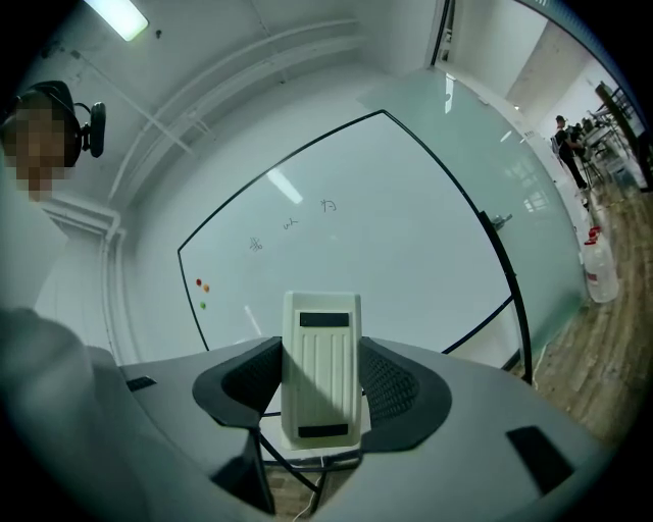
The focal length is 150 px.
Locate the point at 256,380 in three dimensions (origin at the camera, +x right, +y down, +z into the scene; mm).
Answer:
(-39, 69, 72)

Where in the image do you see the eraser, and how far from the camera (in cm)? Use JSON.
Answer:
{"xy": [322, 367], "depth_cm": 9.4}

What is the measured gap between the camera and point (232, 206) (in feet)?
1.848

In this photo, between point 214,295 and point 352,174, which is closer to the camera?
point 352,174

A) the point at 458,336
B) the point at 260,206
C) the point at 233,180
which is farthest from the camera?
the point at 233,180

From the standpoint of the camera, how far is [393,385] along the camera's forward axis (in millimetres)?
63

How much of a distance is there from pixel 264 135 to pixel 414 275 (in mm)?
1455

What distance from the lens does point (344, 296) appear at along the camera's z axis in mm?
109

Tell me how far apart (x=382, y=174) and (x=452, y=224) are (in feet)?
0.905

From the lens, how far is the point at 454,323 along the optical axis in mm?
363

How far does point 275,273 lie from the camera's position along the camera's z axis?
19.42 inches

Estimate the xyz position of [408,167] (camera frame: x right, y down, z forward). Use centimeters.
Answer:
(28.4, -31.7, 43.3)

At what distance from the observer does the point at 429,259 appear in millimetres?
398

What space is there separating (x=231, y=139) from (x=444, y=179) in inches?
66.64

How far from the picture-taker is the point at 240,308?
51.3 cm

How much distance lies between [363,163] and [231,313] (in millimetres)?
730

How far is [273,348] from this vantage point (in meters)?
0.093

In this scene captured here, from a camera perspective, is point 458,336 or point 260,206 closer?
point 458,336
